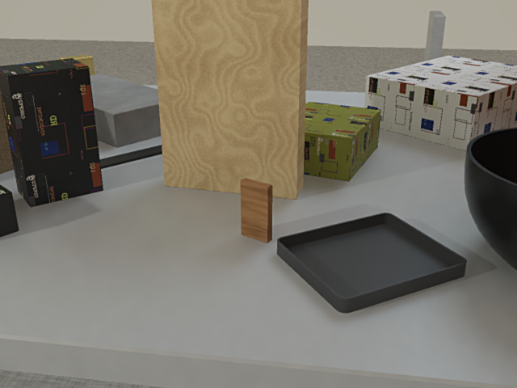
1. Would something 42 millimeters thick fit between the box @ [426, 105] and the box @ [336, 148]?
Yes
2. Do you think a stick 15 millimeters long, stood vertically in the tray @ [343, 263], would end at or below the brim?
No
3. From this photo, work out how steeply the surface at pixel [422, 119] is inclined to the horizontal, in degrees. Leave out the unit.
90
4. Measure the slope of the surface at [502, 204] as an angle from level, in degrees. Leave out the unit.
85
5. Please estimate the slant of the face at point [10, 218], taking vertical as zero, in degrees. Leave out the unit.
0
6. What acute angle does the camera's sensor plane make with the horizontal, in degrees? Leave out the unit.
66
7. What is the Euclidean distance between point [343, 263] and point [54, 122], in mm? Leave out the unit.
299
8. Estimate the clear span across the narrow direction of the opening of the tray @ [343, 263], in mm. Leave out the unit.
97
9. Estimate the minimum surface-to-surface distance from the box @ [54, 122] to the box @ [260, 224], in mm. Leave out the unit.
174
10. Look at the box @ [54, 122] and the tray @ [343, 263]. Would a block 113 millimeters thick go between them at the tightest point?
Yes
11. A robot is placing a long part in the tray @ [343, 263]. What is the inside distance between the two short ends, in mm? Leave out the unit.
112
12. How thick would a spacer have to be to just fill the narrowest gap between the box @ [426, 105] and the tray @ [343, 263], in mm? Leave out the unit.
238
